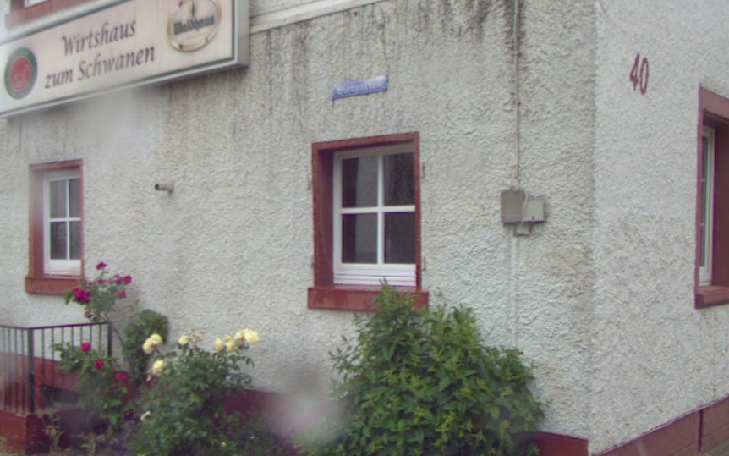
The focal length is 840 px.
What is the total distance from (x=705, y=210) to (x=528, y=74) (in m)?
2.14

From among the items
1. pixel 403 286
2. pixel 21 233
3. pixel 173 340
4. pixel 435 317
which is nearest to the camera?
pixel 435 317

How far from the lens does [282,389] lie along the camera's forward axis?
645cm

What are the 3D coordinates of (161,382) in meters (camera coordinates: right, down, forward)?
(-1.46, 1.07, 5.88)

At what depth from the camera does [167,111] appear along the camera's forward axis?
23.5 ft

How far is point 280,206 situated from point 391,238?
2.94ft

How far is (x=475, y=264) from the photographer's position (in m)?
5.61

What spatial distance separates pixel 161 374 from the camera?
6049 mm

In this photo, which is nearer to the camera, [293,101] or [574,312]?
[574,312]

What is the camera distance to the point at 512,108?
5.44 metres

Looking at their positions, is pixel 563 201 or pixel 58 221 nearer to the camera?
pixel 563 201

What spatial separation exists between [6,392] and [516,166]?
626 cm

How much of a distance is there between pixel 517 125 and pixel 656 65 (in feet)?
3.78

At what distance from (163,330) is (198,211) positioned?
3.51 feet

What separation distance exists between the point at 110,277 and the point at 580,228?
4180mm

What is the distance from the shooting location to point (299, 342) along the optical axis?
20.9ft

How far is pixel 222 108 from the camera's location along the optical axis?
6.77m

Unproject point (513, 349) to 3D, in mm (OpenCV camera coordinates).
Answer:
(889, 726, 5401)

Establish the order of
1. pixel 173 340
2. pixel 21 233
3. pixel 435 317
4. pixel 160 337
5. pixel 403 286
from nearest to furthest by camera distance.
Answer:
pixel 435 317
pixel 403 286
pixel 160 337
pixel 173 340
pixel 21 233

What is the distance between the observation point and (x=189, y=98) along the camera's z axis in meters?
7.01

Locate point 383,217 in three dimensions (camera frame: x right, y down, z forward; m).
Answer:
(0.11, -0.07, 6.12)

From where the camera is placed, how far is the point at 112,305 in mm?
7612

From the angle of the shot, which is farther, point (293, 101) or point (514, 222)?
point (293, 101)
